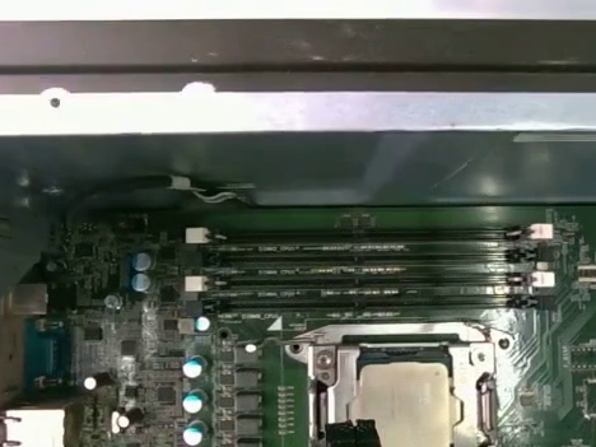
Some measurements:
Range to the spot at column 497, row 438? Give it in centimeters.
about 21.3 cm
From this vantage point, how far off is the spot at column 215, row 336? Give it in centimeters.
about 22.6 cm
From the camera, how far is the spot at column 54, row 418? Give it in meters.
about 0.196 m
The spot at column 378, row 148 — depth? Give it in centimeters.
about 14.3 cm
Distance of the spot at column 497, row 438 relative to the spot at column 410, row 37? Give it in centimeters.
about 19.4 cm
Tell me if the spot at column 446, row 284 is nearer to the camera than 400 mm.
yes
